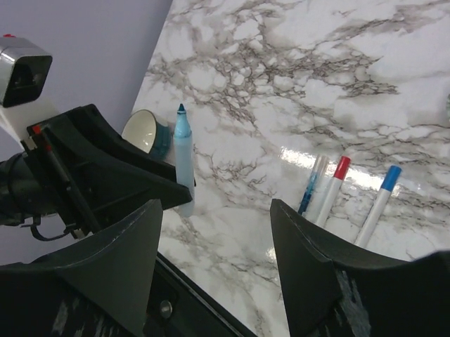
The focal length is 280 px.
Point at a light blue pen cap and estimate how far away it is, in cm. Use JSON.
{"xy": [392, 175], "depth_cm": 32.2}
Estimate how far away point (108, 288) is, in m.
0.081
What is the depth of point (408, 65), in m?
0.341
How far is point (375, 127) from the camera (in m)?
0.350
